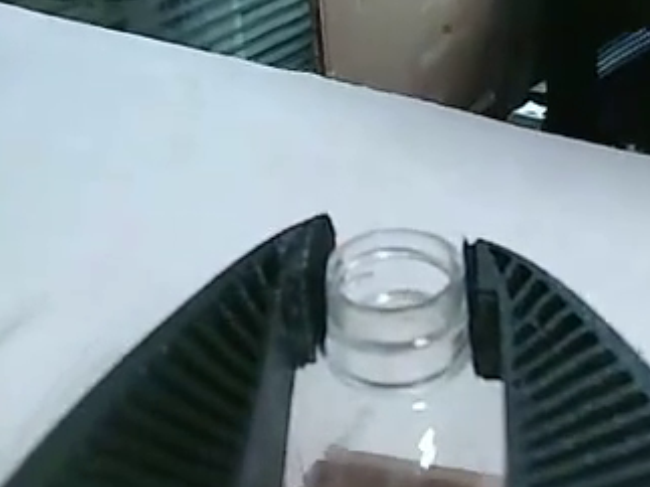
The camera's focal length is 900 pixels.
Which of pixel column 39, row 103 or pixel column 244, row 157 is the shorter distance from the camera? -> Between pixel column 39, row 103 and pixel column 244, row 157, the one closer to the camera is pixel column 244, row 157.
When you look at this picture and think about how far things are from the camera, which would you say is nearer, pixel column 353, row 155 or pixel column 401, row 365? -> Of pixel column 353, row 155 and pixel column 401, row 365, nearest the camera position is pixel column 401, row 365.
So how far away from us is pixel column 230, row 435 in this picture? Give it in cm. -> The distance from the camera to pixel column 230, row 435 is 10.1cm.
